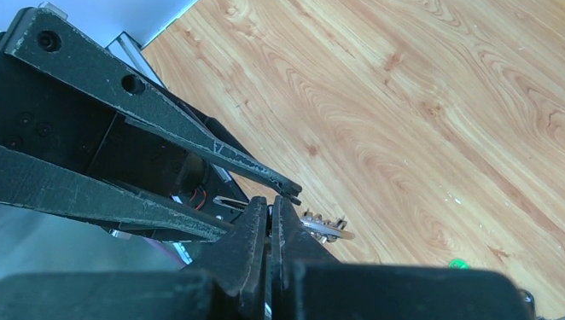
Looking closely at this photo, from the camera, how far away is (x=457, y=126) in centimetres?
48.6

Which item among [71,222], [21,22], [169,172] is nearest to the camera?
[21,22]

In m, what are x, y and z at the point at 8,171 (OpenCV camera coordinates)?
(-0.098, 0.004, 0.126)

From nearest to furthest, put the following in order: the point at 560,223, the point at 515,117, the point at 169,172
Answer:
the point at 169,172, the point at 560,223, the point at 515,117

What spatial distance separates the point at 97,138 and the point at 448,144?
0.44 meters

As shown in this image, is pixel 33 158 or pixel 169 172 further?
pixel 169 172

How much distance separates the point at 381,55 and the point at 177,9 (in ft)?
1.34

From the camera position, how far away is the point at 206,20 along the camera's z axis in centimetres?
62.1

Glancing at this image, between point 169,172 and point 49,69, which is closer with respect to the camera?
point 49,69

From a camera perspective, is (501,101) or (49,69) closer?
(49,69)

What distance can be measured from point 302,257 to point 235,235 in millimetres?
23

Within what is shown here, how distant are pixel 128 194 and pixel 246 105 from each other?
17.14 inches

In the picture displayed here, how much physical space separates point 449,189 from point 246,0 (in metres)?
0.43

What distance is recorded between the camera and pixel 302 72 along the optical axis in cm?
55.6

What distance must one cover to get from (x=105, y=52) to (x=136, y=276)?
0.13 m

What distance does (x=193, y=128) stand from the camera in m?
0.15

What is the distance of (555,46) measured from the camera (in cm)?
47.8

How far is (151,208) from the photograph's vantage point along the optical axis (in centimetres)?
14.3

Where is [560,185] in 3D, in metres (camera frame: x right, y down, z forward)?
(0.329, 0.030, 0.443)

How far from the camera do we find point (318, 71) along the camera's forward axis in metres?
0.55

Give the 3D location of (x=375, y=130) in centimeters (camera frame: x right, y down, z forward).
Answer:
(12.8, -4.0, 51.0)

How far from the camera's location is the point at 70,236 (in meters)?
0.59

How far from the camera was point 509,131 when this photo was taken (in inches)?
18.48
